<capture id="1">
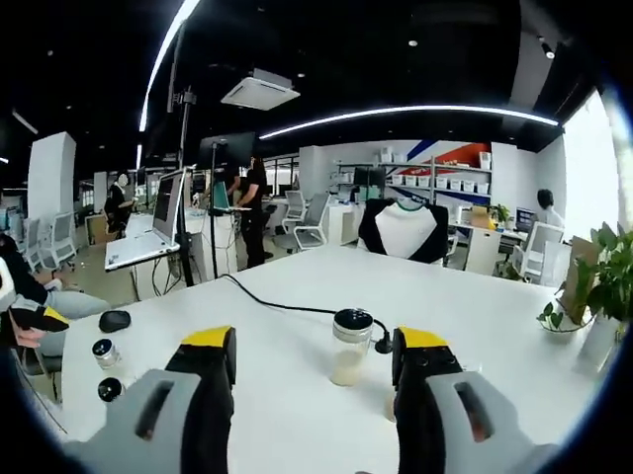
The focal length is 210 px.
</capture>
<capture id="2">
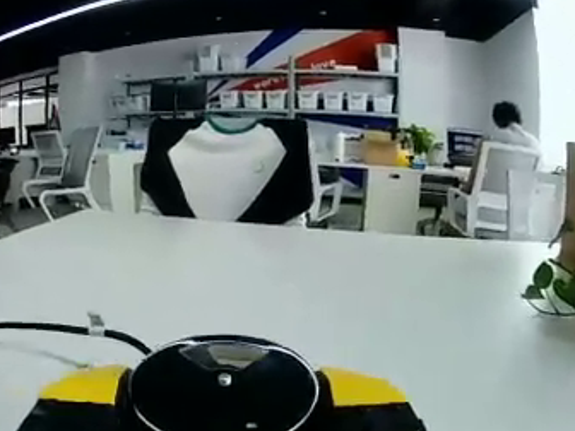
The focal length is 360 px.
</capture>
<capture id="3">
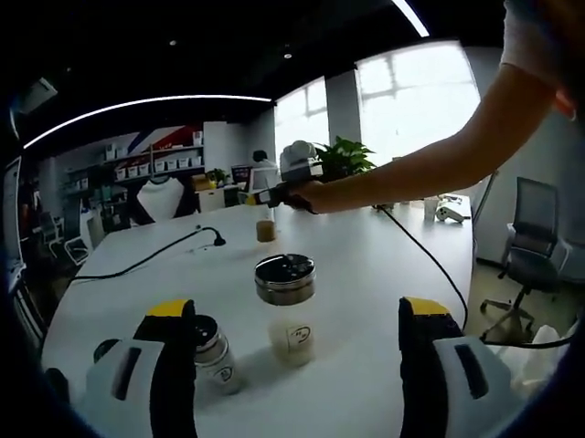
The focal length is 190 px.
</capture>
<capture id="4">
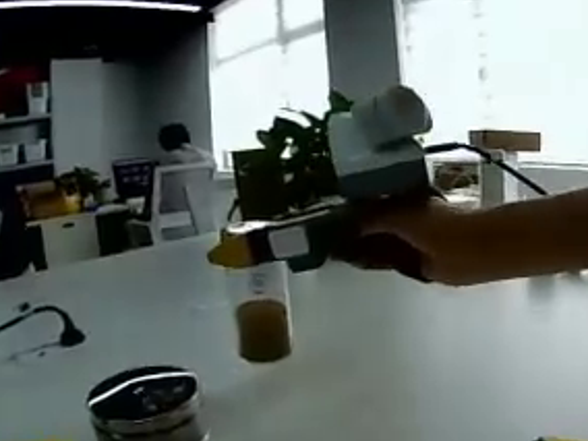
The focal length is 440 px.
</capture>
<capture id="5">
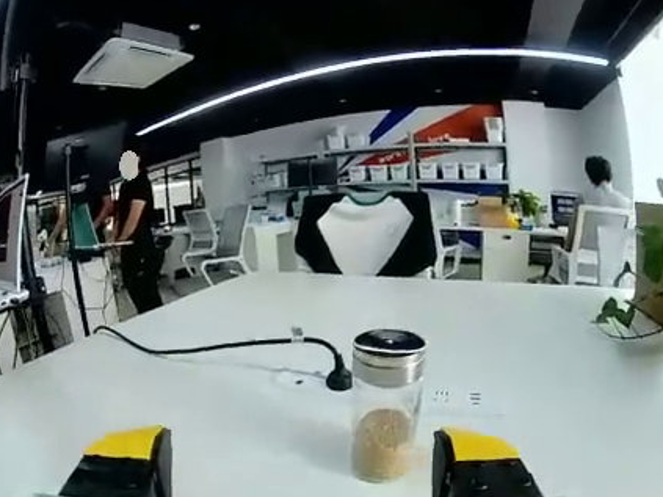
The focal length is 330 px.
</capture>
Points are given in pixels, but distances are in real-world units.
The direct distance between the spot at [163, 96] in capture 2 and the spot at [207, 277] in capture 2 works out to 3.3 metres.
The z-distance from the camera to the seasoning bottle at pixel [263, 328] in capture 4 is 0.4 metres.
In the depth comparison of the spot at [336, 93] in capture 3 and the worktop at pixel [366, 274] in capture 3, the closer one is the worktop at pixel [366, 274] in capture 3.
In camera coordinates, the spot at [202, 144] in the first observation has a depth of 1.7 metres.
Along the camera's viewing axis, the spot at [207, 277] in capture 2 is 0.5 metres out.
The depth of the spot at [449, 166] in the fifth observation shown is 4.4 metres.
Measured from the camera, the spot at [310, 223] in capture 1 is 2.2 metres away.
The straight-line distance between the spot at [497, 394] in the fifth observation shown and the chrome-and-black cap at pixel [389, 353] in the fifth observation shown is 0.2 metres.
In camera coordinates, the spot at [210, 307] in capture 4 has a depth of 0.6 metres.
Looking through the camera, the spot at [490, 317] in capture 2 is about 0.4 metres away.
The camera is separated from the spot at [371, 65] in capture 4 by 2.7 metres.
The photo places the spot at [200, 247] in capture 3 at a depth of 0.5 metres.
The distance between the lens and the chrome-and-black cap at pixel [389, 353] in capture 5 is 0.2 metres.
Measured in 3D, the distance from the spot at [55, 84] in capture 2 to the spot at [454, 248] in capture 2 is 5.8 metres.
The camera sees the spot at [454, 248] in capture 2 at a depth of 0.7 metres.
